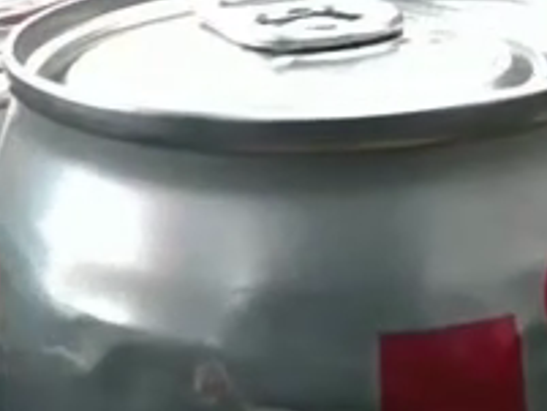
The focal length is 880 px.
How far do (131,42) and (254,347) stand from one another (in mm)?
29

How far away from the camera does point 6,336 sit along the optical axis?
0.211 feet

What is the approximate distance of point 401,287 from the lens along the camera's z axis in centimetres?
5.3

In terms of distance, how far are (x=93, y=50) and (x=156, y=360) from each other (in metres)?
0.03

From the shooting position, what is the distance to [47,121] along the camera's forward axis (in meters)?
0.06

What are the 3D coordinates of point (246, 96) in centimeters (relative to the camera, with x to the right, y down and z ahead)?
(-0.2, -0.7, 5.6)

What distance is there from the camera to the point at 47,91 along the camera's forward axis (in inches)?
2.31

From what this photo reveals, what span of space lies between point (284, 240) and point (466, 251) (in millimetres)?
11

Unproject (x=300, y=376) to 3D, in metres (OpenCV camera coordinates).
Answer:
(0.002, 0.010, 0.054)

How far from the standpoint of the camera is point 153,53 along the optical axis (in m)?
0.07

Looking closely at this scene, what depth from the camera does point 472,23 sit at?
69 millimetres

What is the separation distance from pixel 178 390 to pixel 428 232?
18mm

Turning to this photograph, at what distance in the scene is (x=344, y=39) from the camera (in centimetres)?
6.5

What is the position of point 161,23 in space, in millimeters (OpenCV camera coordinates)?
(-10, -15, 74)

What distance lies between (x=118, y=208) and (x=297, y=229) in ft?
0.04

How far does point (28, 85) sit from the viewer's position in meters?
0.06

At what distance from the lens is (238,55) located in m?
0.07
